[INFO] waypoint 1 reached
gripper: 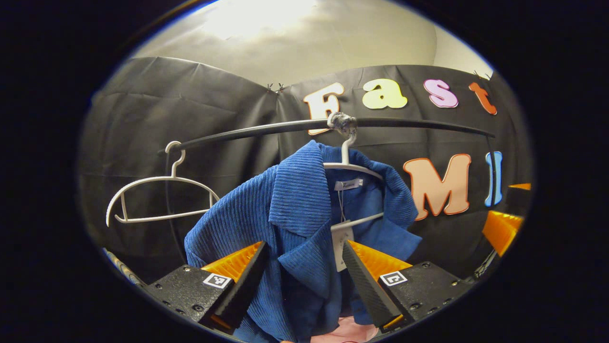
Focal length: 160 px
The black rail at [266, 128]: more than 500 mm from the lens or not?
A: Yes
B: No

B

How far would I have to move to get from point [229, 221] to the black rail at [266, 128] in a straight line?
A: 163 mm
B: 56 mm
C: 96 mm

A

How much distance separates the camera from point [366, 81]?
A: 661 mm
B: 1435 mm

A

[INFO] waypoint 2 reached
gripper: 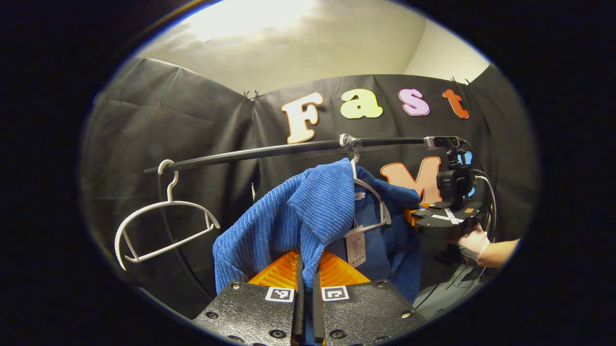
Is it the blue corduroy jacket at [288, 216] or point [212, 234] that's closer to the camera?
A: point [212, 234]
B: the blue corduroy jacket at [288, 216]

B

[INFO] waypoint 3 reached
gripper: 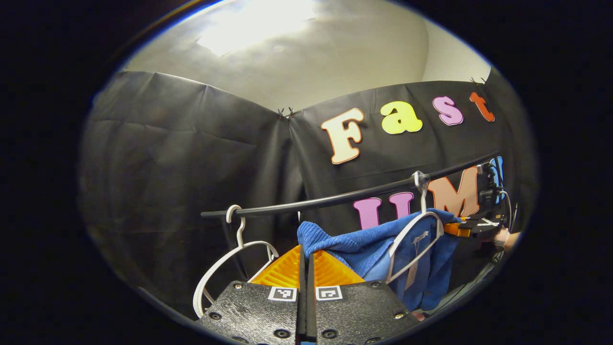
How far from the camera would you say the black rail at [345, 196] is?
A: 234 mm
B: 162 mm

A

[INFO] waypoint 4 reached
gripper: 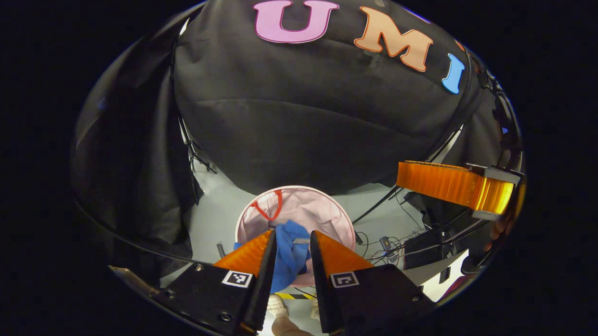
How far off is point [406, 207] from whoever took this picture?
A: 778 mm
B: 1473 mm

A

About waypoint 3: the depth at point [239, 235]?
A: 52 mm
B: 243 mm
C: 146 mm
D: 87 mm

B

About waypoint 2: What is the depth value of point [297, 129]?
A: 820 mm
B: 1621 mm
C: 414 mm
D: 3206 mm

A

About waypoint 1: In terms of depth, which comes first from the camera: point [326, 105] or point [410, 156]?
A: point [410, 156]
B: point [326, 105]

A

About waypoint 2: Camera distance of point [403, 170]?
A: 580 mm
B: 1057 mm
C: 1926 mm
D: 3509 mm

A

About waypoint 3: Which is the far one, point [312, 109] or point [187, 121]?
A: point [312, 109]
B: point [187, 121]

A

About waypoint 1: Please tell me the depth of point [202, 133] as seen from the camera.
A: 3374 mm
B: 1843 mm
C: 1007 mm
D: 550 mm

D

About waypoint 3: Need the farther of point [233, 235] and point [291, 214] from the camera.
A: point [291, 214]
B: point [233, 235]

A

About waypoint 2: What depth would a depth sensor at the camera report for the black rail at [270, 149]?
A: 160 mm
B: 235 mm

B

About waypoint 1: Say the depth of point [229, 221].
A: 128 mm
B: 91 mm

A

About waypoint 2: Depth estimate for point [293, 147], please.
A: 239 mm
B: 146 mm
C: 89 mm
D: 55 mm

A

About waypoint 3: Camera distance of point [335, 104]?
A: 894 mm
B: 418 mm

A

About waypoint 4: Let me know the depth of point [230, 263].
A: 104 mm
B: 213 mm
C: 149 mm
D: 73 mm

D

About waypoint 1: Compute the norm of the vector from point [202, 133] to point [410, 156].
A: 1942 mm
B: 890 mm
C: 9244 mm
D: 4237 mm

B

